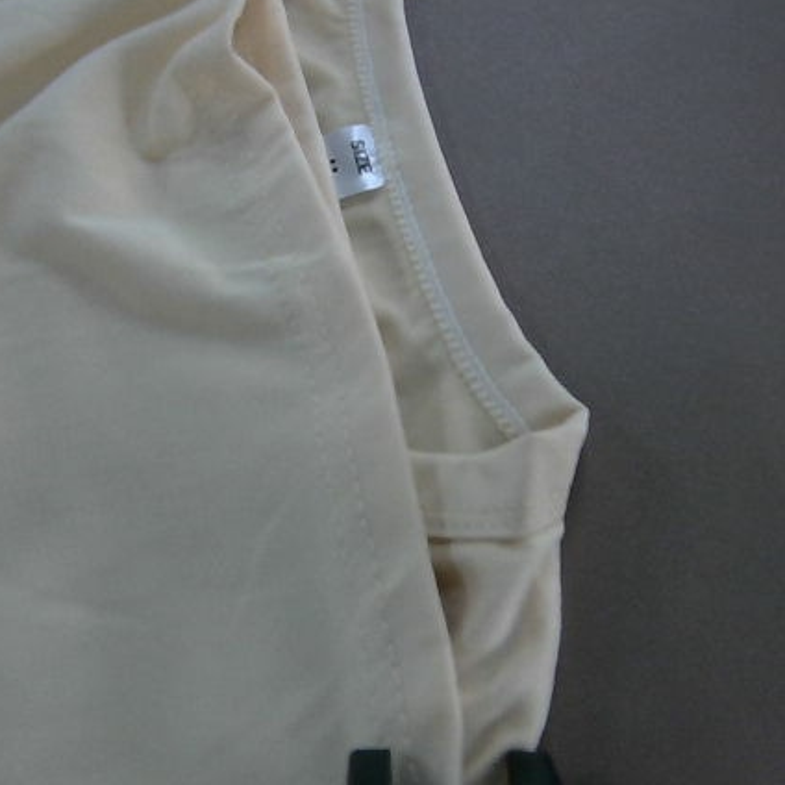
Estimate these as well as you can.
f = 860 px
<question>Planning a pinch grasp on the label: how wide is it? Roughly is fine.</question>
<answer>12 millimeters</answer>
<question>In the actual world, the T-shirt at (182,441) is how far from the label at (356,165)? Roughly is fine.</question>
<answer>80 millimeters</answer>
